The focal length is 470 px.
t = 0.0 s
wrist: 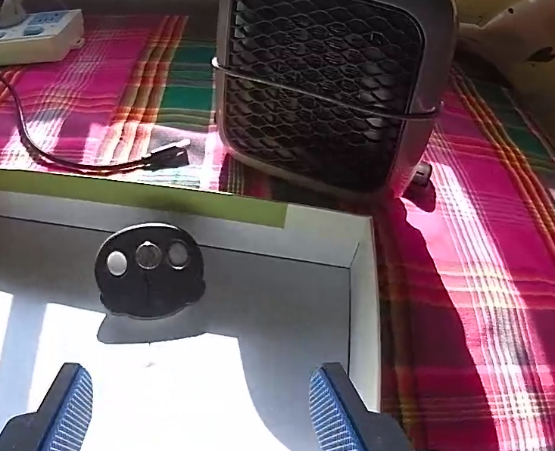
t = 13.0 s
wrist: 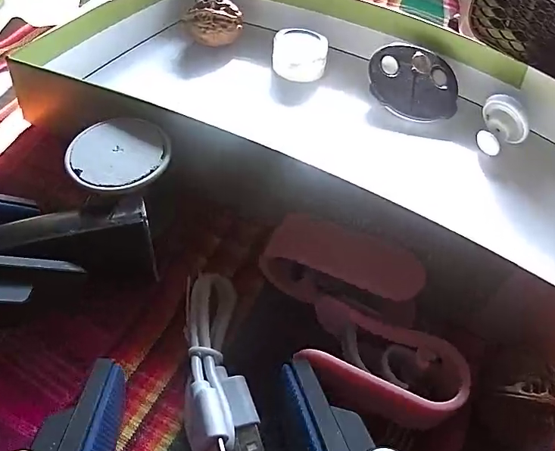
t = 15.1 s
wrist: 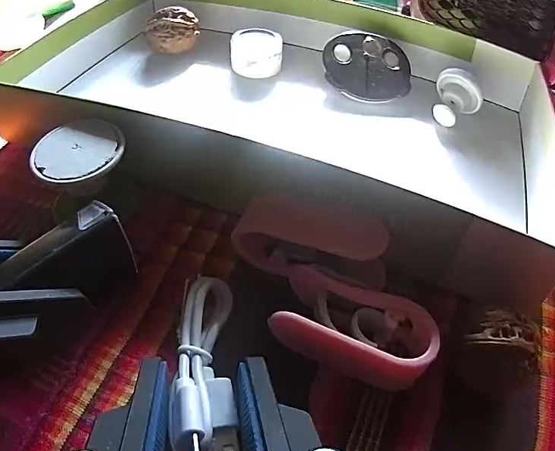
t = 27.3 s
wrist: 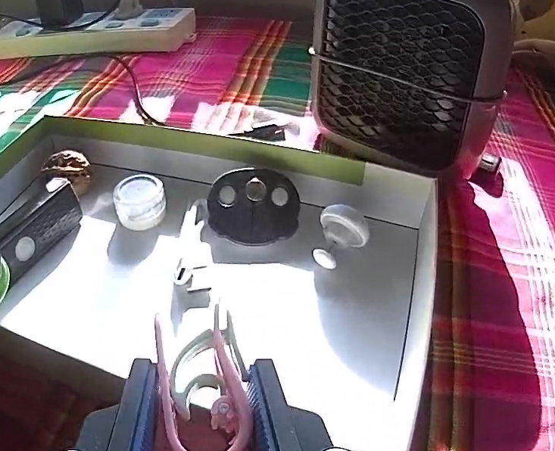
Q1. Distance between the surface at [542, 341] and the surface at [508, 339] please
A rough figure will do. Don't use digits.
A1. two centimetres

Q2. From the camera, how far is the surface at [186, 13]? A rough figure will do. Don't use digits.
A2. forty-five centimetres

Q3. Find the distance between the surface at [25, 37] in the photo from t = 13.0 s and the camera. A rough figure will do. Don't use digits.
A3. twenty-five centimetres

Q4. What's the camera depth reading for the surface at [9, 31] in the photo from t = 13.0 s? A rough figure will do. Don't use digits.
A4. twenty-six centimetres

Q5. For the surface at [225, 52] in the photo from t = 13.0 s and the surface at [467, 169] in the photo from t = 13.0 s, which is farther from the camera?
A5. the surface at [225, 52] in the photo from t = 13.0 s

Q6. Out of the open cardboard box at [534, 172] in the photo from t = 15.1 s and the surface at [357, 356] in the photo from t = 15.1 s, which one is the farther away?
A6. the open cardboard box at [534, 172] in the photo from t = 15.1 s

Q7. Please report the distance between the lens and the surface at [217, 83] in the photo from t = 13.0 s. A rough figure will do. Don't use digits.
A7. twenty-two centimetres

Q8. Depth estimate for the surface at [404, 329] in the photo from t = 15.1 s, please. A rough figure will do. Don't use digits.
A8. thirteen centimetres

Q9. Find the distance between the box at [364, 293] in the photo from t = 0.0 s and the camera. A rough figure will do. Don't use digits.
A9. nineteen centimetres

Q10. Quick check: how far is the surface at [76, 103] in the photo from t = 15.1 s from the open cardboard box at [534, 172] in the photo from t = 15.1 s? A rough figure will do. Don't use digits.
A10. nineteen centimetres

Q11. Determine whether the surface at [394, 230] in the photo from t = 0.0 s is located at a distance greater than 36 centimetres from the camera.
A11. nope

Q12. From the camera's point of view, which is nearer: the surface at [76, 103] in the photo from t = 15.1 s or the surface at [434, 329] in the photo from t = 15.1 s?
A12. the surface at [434, 329] in the photo from t = 15.1 s

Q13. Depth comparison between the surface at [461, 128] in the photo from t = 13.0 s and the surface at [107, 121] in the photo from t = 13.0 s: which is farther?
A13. the surface at [461, 128] in the photo from t = 13.0 s

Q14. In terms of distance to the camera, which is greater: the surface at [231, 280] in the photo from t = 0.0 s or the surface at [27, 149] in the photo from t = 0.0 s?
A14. the surface at [27, 149] in the photo from t = 0.0 s

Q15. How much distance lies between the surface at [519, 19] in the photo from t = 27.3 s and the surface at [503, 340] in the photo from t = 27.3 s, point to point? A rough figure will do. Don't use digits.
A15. thirty-nine centimetres

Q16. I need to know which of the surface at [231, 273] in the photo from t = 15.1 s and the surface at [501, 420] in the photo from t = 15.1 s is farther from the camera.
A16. the surface at [231, 273] in the photo from t = 15.1 s

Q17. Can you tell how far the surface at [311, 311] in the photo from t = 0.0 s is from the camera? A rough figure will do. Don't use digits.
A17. twenty centimetres

